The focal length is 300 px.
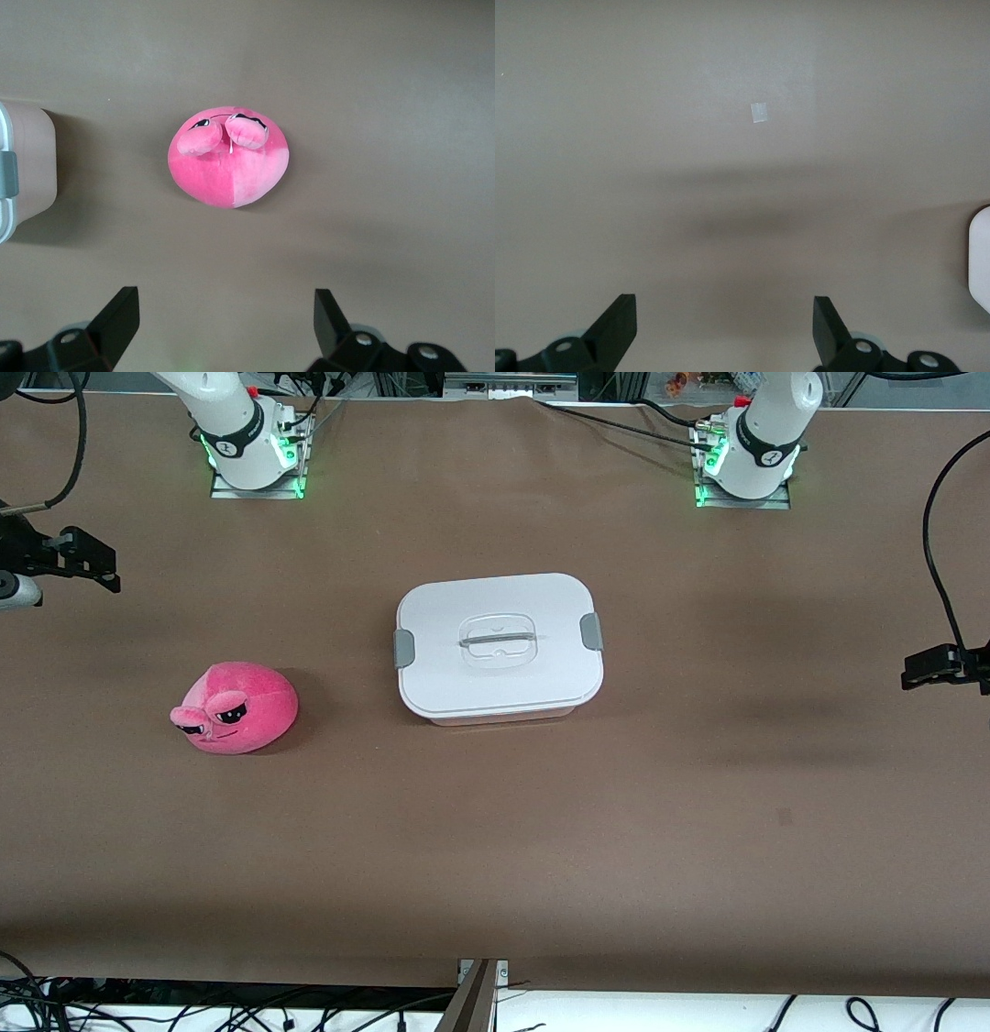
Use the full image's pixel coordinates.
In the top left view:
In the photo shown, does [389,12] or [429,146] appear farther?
[429,146]

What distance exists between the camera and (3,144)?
404mm

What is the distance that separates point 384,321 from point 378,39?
530mm

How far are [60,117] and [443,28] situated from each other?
677 mm

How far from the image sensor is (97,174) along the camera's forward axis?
55.8cm

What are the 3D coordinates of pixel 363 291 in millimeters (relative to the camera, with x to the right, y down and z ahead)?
(224, 204, 587)

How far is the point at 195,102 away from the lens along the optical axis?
1.727 feet

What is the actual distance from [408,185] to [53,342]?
1.865ft

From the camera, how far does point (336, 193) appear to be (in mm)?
550

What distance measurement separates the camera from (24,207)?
0.456m

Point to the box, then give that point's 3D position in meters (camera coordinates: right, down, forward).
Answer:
(27, 172), at (-0.339, -0.023, 0.453)

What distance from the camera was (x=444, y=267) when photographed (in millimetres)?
571

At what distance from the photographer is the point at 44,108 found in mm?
537

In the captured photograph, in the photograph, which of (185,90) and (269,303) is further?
(269,303)

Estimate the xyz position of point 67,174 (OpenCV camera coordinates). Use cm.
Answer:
(-34.4, -2.3, 56.0)

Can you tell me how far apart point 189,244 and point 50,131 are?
0.317 metres

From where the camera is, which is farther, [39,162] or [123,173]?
[123,173]

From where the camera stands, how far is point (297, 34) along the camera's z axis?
49.9 cm
